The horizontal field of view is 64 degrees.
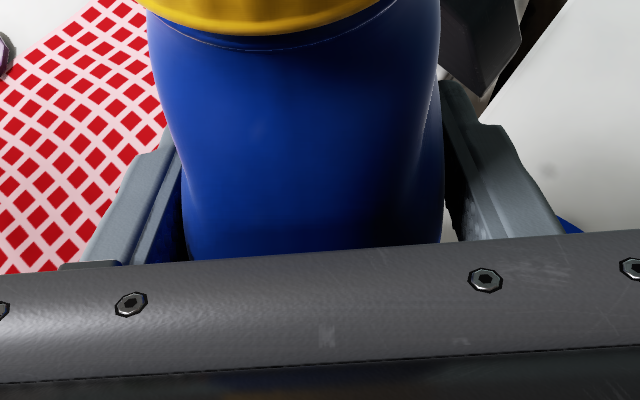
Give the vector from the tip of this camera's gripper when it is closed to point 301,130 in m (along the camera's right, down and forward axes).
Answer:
(-0.002, 0.015, -0.083)

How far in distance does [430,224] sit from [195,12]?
66mm

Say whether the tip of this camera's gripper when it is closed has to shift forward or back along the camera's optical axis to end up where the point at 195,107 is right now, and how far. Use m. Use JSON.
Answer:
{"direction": "back", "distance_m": 0.080}

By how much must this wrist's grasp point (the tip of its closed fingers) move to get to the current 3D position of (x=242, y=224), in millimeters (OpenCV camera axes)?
(-13, 30, -71)

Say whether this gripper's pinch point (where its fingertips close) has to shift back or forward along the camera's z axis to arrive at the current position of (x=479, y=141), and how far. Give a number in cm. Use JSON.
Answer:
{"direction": "back", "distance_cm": 3.9}

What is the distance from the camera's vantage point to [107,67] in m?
0.44

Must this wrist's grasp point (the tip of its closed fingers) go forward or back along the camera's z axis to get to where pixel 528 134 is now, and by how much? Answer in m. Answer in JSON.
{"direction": "forward", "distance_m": 0.220}

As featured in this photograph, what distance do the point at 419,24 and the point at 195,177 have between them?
46 mm

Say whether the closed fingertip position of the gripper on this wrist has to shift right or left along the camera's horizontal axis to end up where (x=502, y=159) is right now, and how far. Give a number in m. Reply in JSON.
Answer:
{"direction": "right", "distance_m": 0.042}

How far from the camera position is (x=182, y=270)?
0.258 feet

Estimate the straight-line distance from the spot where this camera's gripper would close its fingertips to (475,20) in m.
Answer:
0.24

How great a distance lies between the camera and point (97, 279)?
0.08m

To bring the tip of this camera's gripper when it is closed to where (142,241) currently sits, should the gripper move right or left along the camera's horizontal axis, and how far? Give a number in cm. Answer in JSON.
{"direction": "left", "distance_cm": 3.6}

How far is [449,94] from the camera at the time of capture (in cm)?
14.4

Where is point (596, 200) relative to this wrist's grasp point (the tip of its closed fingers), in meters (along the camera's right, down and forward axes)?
(0.194, 0.026, 0.197)

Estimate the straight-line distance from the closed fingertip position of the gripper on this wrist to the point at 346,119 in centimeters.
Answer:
8.4

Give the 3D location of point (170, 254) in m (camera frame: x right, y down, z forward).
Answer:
(-0.033, 0.012, 0.114)

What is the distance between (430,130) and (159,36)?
0.06 metres

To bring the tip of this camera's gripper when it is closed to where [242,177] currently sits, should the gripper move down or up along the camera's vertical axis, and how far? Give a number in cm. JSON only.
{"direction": "down", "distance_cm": 2.2}

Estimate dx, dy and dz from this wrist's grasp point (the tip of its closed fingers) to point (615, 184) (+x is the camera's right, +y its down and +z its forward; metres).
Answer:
(0.209, 0.014, 0.200)
